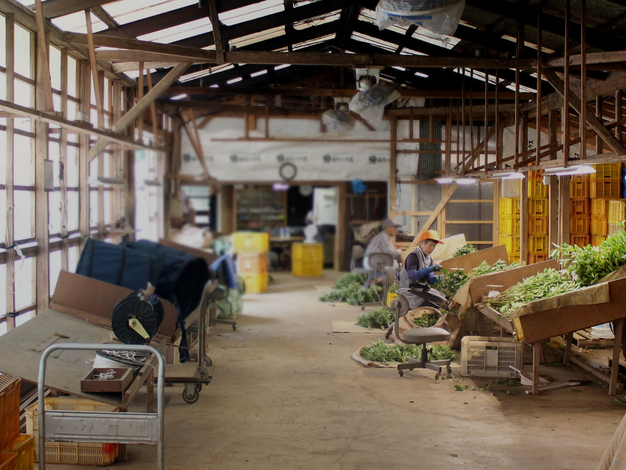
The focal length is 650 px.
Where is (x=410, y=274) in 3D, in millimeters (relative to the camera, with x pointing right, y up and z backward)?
(1315, -530, -8792)

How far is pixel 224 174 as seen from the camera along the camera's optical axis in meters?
2.47

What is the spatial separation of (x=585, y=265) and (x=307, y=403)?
3227mm

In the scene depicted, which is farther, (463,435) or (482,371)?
(482,371)

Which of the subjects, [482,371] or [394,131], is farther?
[394,131]

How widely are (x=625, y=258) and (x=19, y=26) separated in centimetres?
667

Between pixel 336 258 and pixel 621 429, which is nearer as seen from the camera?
pixel 621 429

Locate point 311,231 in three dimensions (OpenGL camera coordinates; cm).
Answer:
(0, 1, -210)

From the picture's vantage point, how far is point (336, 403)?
256 inches

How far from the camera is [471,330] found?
8.80 m

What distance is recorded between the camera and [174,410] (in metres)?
6.24

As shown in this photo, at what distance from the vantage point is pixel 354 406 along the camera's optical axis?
641 cm

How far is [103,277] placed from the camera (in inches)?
222

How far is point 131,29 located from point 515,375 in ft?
19.7

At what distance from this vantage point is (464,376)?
7495 mm

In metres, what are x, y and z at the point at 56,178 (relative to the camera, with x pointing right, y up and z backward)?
(-3.12, 0.69, -7.74)

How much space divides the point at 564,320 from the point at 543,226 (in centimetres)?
589

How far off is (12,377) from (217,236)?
127 inches

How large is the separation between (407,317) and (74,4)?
5.80 meters

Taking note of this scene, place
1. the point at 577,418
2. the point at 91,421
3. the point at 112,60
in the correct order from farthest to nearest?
the point at 112,60 > the point at 577,418 > the point at 91,421

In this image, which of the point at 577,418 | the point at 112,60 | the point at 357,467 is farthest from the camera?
the point at 112,60

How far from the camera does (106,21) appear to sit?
731cm

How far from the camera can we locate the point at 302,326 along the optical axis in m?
10.6
